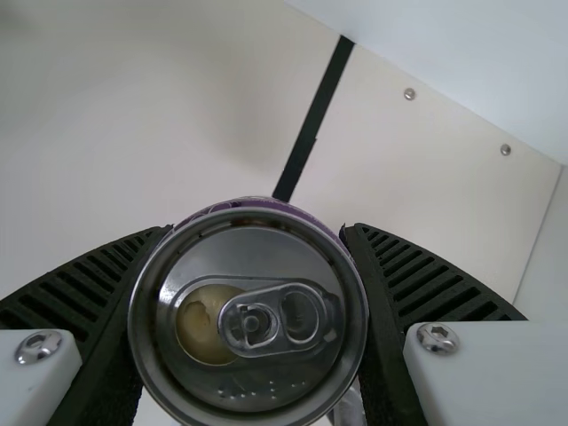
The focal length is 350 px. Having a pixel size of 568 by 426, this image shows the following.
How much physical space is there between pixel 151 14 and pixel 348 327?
1.167ft

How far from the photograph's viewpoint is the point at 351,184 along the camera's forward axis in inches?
14.59

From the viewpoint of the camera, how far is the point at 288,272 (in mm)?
84

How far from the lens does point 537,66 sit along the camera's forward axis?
1.004 ft

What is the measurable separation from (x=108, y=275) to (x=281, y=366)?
50mm

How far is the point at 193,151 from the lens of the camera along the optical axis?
1.102ft

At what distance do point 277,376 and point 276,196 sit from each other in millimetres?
278

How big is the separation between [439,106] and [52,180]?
404 mm

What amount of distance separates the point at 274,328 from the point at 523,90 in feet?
1.25

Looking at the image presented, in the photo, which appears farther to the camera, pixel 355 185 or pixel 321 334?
pixel 355 185

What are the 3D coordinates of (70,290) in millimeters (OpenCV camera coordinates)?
(-50, 18, 81)

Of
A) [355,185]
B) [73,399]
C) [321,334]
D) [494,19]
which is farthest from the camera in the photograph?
[355,185]

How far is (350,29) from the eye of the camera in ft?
1.17

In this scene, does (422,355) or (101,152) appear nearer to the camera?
(422,355)

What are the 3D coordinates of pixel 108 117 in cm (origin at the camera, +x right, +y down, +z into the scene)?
(-16.3, -8.8, 32.0)

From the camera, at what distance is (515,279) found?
1.369ft

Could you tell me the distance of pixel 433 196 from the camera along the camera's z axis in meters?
0.39

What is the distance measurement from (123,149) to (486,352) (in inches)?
13.04

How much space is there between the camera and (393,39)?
0.34m

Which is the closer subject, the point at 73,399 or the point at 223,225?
the point at 73,399

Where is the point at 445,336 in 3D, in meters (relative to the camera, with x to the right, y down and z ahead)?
(0.030, 0.023, 0.064)

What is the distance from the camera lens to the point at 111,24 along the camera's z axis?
32.1 cm

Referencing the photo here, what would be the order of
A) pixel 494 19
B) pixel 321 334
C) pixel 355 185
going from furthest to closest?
pixel 355 185, pixel 494 19, pixel 321 334
